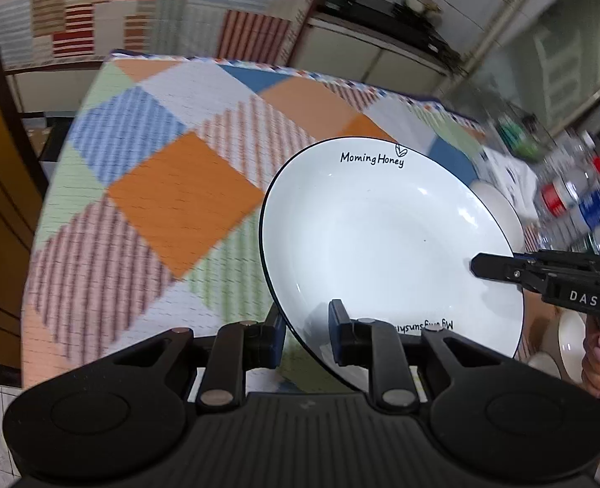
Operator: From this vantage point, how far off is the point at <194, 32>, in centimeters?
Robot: 93.5 centimeters.
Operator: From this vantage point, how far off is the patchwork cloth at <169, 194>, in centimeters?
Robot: 28.9 centimeters.
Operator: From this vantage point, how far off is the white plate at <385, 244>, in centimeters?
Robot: 19.9 centimeters.
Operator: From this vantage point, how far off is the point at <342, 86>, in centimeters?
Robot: 48.5 centimeters.
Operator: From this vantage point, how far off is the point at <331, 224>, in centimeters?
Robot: 19.3 centimeters.
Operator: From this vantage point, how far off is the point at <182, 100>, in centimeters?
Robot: 35.3 centimeters.
